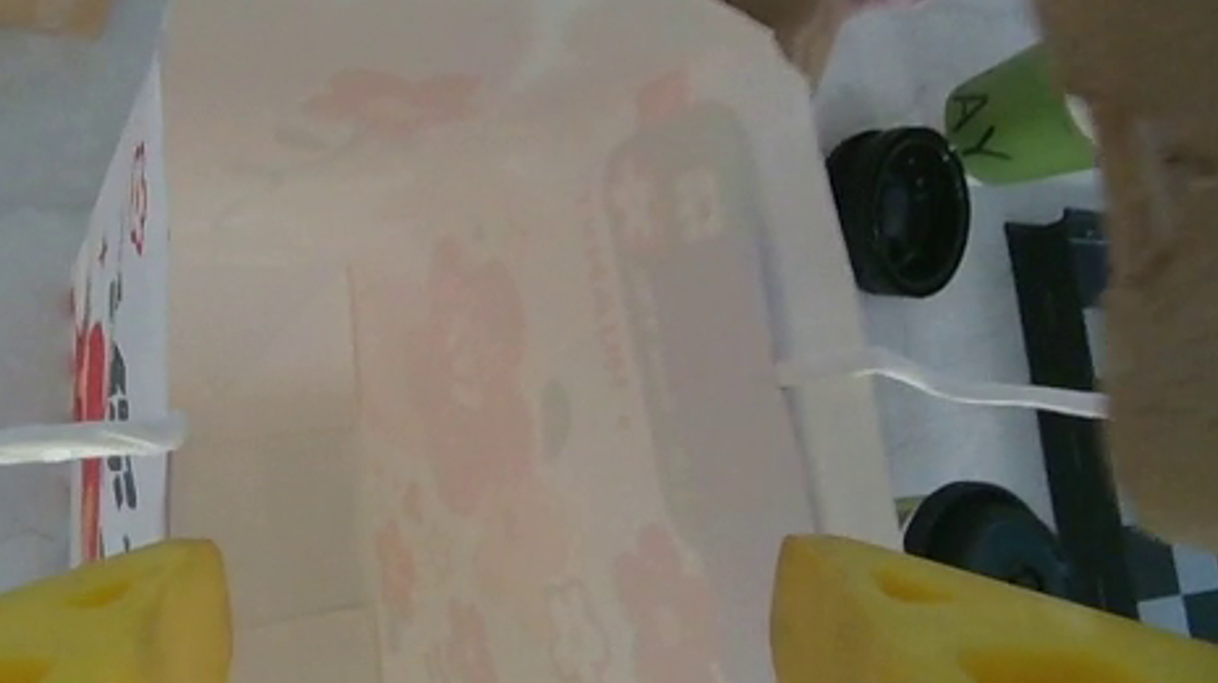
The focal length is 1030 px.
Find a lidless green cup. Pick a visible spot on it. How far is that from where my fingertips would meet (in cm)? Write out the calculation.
Where the fingertips would meet: at (499, 591), depth ≈ 9.3 cm
Lidless green cup: at (1015, 126), depth ≈ 56.5 cm
Forward = object depth - fingertip depth = 56.5 - 9.3 = 47.2 cm
Right of the fingertips ≈ 28.9 cm
Down from the fingertips ≈ -7.7 cm
Distance = sqrt(forward^2 + right^2 + down^2) = sqrt(47.2^2 + 28.9^2 + (-7.7)^2) = 55.9 cm
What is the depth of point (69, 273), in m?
0.382
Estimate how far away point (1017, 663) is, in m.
0.070
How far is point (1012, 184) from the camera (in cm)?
64.6
